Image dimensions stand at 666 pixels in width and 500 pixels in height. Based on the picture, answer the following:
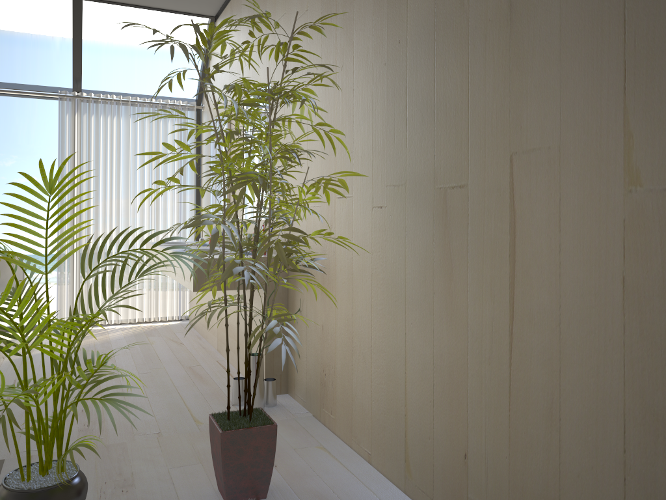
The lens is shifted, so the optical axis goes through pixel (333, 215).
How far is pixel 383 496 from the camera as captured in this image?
2051 millimetres

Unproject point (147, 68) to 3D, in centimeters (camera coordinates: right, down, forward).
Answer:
(-486, -385, 1507)

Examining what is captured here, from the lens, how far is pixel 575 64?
1.38 meters

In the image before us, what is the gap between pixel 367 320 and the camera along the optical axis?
236 centimetres

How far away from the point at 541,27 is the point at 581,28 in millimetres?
135

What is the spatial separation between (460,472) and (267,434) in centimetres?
66

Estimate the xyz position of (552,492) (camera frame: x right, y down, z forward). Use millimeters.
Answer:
(547, 690, 1434)

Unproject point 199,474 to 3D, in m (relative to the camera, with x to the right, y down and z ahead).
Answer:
(-0.52, 1.00, 2.22)

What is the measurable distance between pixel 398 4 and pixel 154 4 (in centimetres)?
326

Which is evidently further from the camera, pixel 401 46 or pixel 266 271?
pixel 401 46

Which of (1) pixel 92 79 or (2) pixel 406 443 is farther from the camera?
(1) pixel 92 79

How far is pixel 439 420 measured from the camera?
1.89 m

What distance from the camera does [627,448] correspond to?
1.24 meters

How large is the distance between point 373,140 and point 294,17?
1.24m

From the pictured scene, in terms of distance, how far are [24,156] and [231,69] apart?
11.7 m

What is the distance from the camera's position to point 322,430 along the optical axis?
2687 mm

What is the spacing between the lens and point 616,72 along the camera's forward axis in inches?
50.1

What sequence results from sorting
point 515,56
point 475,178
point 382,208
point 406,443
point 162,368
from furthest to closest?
point 162,368 → point 382,208 → point 406,443 → point 475,178 → point 515,56

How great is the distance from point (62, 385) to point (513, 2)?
1.73 meters

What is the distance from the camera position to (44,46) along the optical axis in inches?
563

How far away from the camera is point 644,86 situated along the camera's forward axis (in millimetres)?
1209

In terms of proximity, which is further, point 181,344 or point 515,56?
point 181,344

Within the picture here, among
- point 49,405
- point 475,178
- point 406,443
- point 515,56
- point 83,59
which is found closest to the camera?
point 515,56
